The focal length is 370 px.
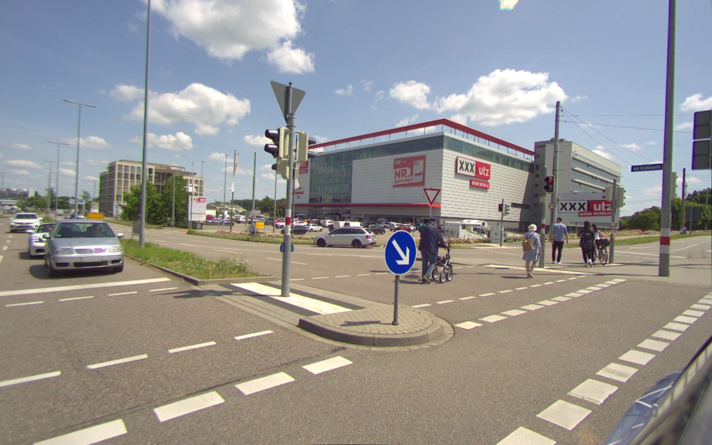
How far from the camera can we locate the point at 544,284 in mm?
9314

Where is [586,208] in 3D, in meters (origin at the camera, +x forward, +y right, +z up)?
(52.61, 33.55, 1.29)

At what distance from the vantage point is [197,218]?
6544cm

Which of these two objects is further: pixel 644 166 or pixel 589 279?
pixel 644 166

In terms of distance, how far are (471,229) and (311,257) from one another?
35.2 m

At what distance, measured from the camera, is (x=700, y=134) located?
1561 centimetres

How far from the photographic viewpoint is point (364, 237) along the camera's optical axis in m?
25.2

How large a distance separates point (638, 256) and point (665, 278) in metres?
10.1

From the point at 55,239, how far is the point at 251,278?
5.21m

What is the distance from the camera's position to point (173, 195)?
68.9 meters

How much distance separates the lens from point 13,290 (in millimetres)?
7358

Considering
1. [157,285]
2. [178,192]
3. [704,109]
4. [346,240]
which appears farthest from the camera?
[178,192]

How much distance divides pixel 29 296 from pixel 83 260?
2.42 metres

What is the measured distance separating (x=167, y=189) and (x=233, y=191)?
2677 centimetres

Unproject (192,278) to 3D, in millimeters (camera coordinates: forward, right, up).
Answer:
(8506, -3677, -1332)

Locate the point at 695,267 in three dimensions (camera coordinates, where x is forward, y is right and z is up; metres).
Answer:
(13.17, 12.30, -1.71)

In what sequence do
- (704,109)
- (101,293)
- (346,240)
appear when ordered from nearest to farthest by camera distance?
(101,293) < (704,109) < (346,240)

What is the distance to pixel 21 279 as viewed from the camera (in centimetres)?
856

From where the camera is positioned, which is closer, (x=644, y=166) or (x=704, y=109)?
(x=644, y=166)

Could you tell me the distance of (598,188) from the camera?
168 feet

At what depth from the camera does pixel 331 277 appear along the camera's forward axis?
9.83 metres

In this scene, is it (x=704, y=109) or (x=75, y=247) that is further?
(x=704, y=109)

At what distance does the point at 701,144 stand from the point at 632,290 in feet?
39.3
